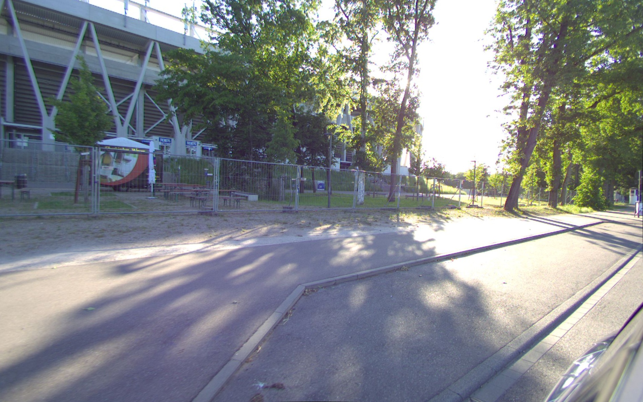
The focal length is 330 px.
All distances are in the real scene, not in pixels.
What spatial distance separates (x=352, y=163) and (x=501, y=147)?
1113cm

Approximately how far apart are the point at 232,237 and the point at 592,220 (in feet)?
64.9

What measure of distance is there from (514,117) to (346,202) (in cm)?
1408

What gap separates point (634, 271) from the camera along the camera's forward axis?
6994 millimetres

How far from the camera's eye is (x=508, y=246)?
29.0 ft

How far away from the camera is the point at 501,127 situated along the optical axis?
24.5 metres

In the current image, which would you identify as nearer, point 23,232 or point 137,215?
point 23,232

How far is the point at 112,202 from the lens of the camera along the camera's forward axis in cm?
1387

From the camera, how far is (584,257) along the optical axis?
8.06 m

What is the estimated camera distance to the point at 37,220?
863 cm

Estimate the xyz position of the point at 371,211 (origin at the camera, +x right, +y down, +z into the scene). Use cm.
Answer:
(268, 67, 1623)

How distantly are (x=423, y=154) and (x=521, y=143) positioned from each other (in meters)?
9.73

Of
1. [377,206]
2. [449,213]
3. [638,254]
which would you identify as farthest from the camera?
[377,206]

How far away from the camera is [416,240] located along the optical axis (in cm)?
878

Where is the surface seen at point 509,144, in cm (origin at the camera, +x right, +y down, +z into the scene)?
(1357, -355, 2345)

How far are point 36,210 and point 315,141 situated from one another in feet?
74.8

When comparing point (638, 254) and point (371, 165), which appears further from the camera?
point (371, 165)

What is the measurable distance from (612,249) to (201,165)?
47223 millimetres

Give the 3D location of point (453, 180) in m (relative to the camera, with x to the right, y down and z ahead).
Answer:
(8.93, -1.07, 21.79)

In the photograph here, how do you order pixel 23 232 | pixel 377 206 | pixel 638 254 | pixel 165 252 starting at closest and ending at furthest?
pixel 165 252
pixel 23 232
pixel 638 254
pixel 377 206

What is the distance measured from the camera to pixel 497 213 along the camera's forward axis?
19.6 metres

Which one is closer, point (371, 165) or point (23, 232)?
point (23, 232)

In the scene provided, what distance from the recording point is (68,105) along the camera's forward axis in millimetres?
12812
